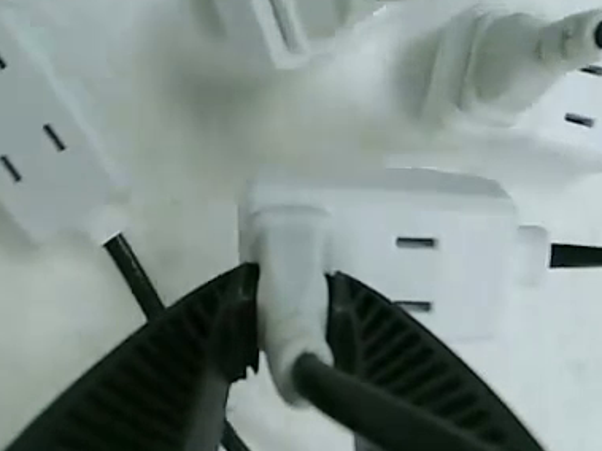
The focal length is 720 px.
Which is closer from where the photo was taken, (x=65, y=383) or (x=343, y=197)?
(x=343, y=197)

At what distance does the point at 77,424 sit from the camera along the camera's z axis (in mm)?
93

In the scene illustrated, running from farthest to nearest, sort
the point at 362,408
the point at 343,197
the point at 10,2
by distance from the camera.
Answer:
the point at 10,2 → the point at 343,197 → the point at 362,408

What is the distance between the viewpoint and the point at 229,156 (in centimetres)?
18.5

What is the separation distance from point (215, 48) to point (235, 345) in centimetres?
9.1

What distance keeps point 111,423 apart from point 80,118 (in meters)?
0.090

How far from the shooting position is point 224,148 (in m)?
0.185

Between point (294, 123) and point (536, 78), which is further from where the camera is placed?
point (294, 123)

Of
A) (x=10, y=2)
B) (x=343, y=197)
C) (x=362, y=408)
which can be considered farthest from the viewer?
(x=10, y=2)

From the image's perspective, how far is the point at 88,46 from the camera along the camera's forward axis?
18.1 cm

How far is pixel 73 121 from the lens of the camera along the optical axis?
0.164 metres

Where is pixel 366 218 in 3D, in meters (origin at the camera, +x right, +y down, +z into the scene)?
(0.012, -0.001, 0.138)

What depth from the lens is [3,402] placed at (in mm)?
190

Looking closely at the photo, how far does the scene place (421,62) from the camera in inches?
7.23

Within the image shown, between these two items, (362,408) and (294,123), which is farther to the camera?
(294,123)

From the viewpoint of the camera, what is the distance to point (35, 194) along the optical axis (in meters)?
0.165

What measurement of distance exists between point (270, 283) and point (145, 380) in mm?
30

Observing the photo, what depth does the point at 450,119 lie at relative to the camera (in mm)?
178

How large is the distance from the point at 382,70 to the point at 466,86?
24 mm

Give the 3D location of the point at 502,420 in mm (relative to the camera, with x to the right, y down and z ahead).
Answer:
(26, 25, 96)

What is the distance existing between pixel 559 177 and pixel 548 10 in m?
0.043

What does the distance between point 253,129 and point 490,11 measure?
6.6cm

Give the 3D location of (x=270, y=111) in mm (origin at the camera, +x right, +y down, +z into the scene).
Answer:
(-8, -29, 184)
